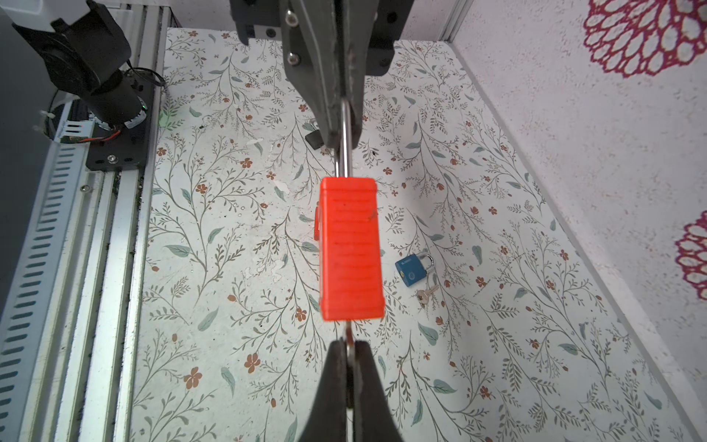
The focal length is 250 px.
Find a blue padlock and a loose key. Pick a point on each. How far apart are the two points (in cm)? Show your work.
Blue padlock: pixel (412, 268), depth ≈ 37.6 cm
Loose key: pixel (425, 294), depth ≈ 37.4 cm
Offset in the image plane ≈ 4.1 cm
Depth offset = 37.6 - 37.4 = 0.2 cm
Distance = sqrt(offset in the image plane^2 + depth offset^2) = sqrt(4.1^2 + 0.2^2) = 4.1 cm
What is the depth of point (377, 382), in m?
0.072
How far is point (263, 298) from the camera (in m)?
0.330
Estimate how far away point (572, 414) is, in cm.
34.1
